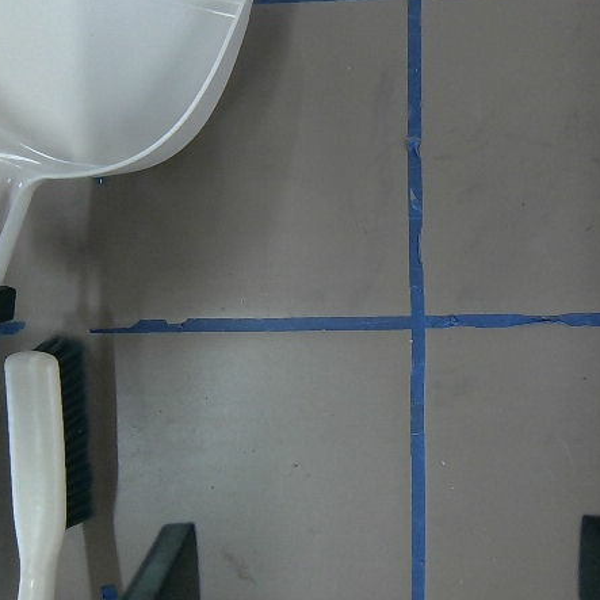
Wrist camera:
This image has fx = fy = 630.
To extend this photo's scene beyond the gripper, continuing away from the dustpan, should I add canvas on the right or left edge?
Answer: right
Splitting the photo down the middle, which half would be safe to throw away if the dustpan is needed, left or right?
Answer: right
